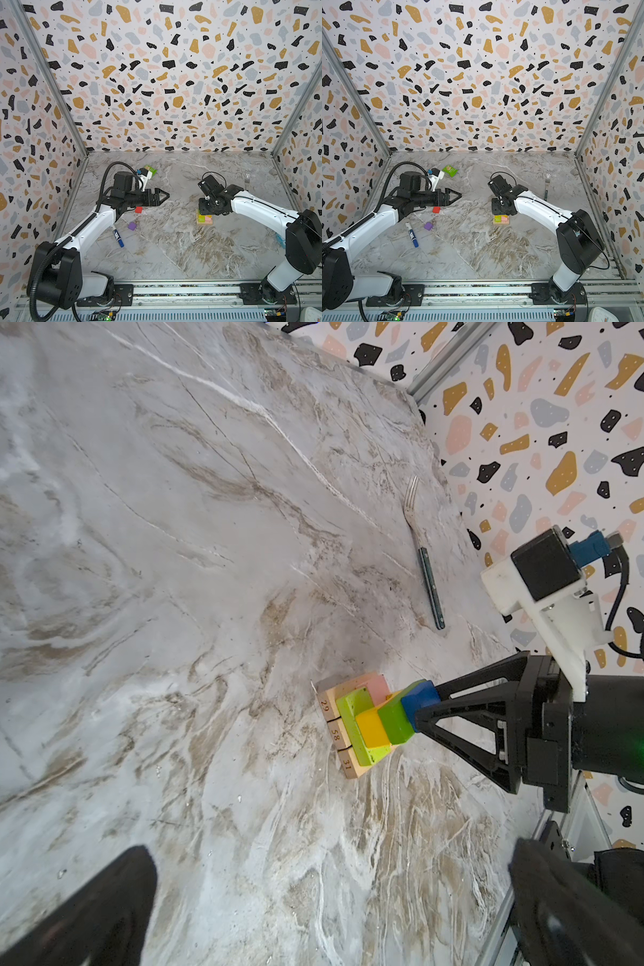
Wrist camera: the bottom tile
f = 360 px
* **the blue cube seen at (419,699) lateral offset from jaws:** 2.7 in to the right
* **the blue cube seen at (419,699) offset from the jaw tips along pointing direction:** 7.1 in
